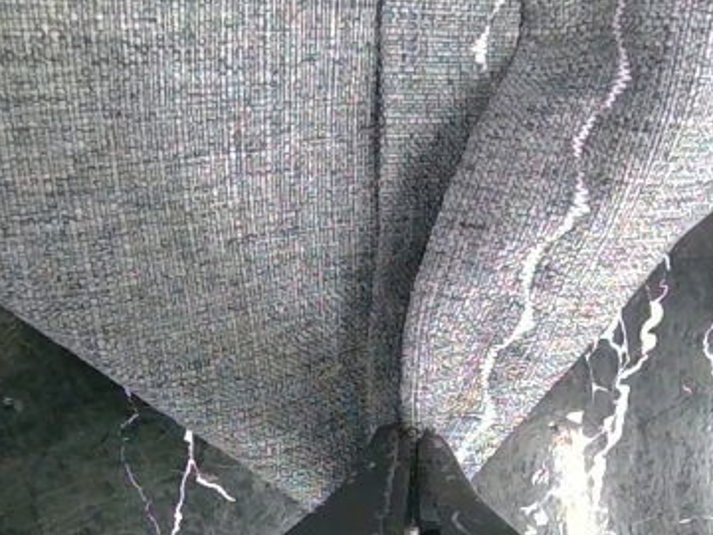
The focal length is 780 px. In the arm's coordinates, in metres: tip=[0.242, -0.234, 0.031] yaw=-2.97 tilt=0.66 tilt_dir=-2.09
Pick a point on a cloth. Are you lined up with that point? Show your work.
Cloth: at (327, 147)
Spot straight below the gripper: (418, 452)
Offset right in the image ~ -0.012 m
Offset up in the image ~ 0.056 m
Image right, in the arm's axes = (cos(yaw), sin(yaw)) = (cos(-2.97), sin(-2.97)) = (-0.985, -0.171)
Image up, in the arm's axes = (-sin(yaw), cos(yaw)) = (0.171, -0.985)
Move = offset right * image right + offset up * image up = -0.012 * (-0.985, -0.171) + 0.056 * (0.171, -0.985) = (0.021, -0.053) m
Goal = tip + move = (0.242, -0.234) + (0.021, -0.053) = (0.263, -0.287) m
Distance to move = sqrt(0.021**2 + (-0.053)**2) = 0.057 m
Lined up (within 0.02 m)? 0.057 >= 0.02, so no
